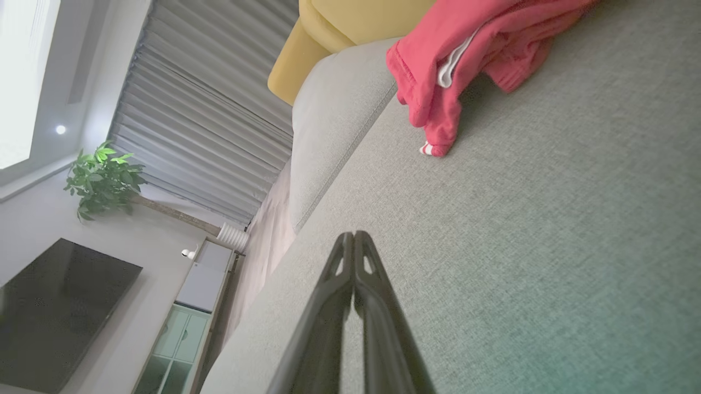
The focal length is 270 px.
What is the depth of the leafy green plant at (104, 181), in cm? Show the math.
True span ~ 78.8 cm
Edge pixels: (87, 220), (117, 153)
Apparent span = sqrt((117 - 87)**2 + (220 - 153)**2) = 73 px
Distance from the camera = focal length * true span / apparent span = 270 * 78.8 / 73 = 291.5 cm
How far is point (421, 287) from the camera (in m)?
0.17
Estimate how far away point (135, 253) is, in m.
2.71
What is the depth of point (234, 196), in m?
4.02
